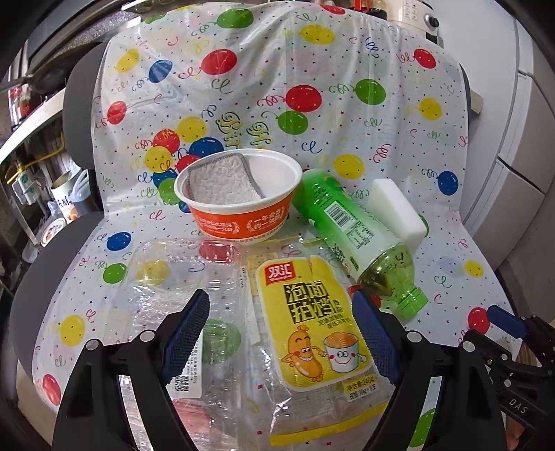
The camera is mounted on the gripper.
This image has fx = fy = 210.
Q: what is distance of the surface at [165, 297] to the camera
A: 19.4 cm
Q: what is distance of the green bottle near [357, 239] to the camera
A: 20.2 cm
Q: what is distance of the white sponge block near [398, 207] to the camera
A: 22.1 cm
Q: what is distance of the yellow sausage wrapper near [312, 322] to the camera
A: 16.4 cm
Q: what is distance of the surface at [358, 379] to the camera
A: 13.1 cm
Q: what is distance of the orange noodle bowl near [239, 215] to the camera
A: 19.8 cm
